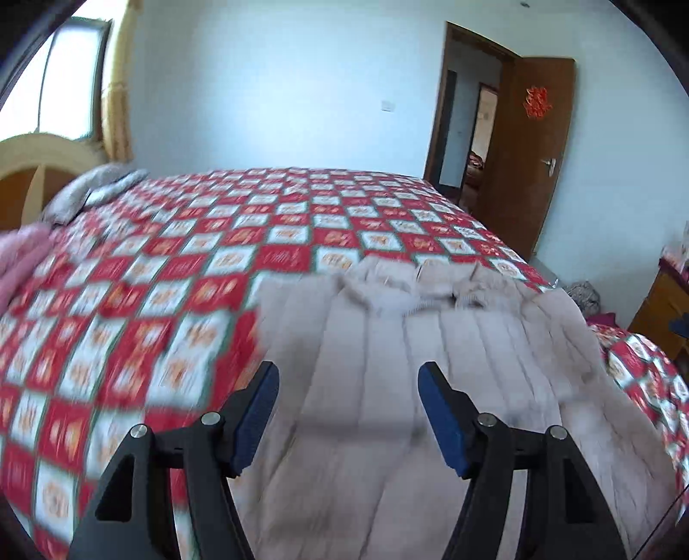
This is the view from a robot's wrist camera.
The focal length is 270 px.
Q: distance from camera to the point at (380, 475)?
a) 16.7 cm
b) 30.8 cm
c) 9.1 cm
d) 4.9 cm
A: a) 16.7 cm
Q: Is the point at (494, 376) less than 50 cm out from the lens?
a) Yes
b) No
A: a) Yes
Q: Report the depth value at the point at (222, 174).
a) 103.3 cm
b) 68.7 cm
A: a) 103.3 cm
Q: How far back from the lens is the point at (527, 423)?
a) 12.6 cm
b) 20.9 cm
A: b) 20.9 cm
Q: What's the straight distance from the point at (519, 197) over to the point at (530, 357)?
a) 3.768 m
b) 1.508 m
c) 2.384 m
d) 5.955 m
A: c) 2.384 m
